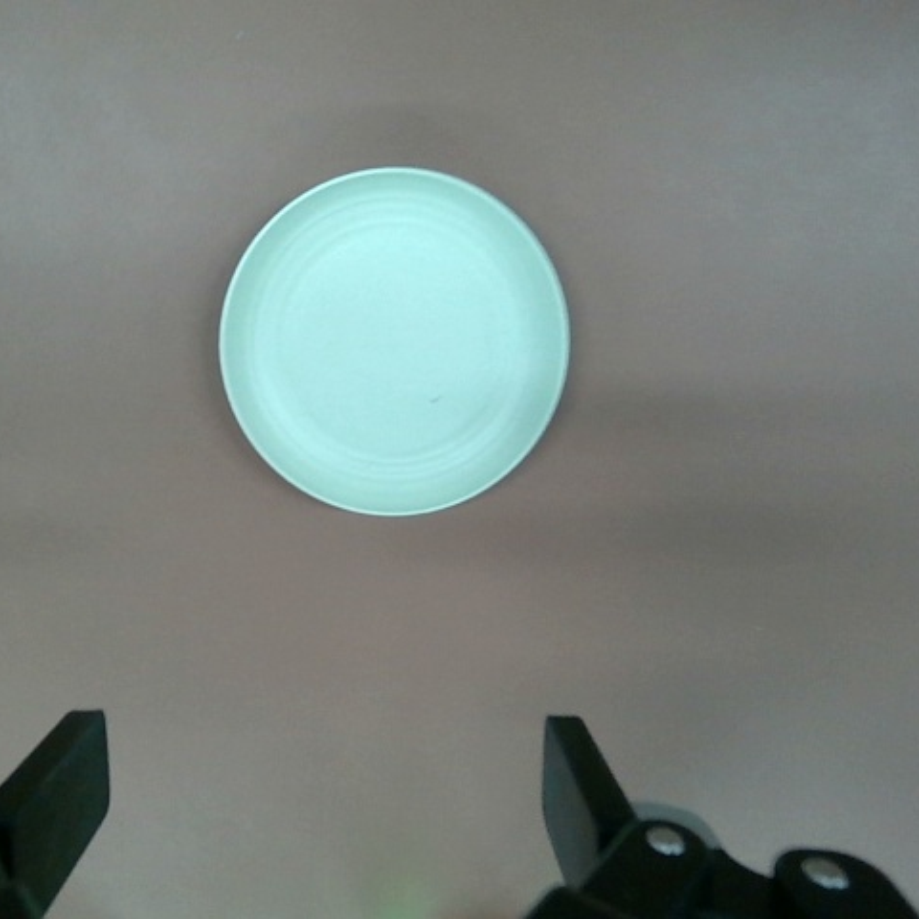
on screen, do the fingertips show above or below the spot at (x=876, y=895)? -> In the frame, the fingertips are above the spot at (x=876, y=895).
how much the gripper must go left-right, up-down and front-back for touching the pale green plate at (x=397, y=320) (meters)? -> About 0.024 m right, 0.115 m up and 0.346 m forward.
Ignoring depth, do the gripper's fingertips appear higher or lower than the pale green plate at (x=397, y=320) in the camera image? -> The gripper's fingertips are lower in the camera image.
